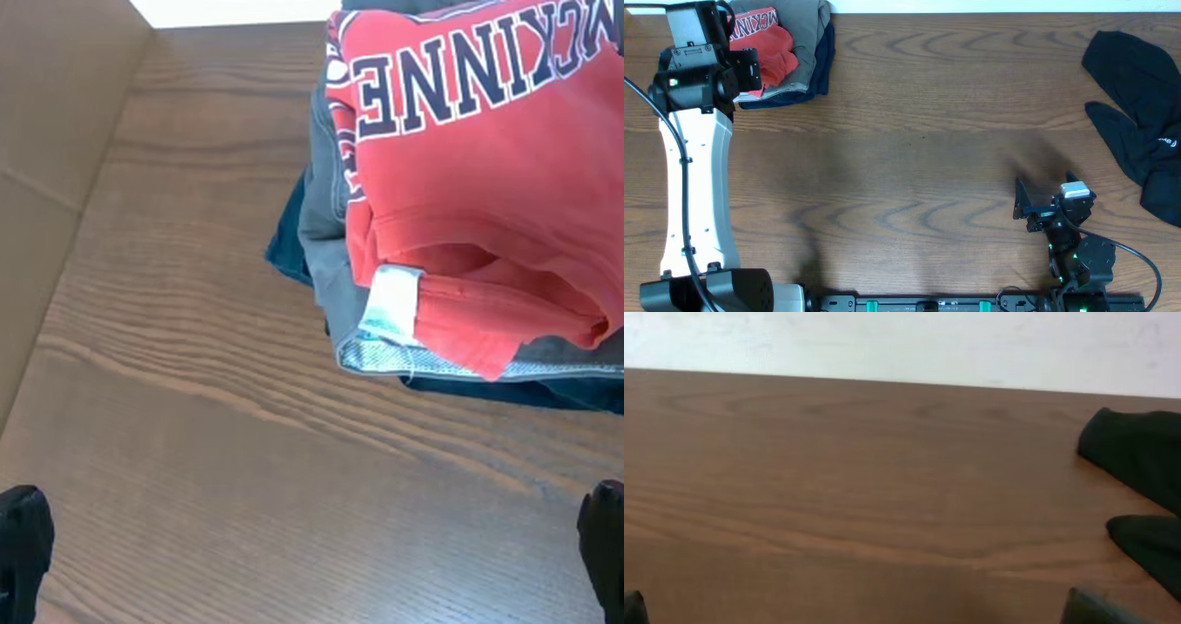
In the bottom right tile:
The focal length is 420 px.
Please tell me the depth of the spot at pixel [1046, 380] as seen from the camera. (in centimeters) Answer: 60.0
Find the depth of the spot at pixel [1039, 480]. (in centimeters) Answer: 42.5
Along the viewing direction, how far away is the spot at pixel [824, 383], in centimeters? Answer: 59.6
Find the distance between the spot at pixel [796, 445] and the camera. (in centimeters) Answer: 45.1
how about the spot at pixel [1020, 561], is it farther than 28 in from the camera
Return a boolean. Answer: False
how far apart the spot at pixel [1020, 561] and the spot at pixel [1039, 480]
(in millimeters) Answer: 120
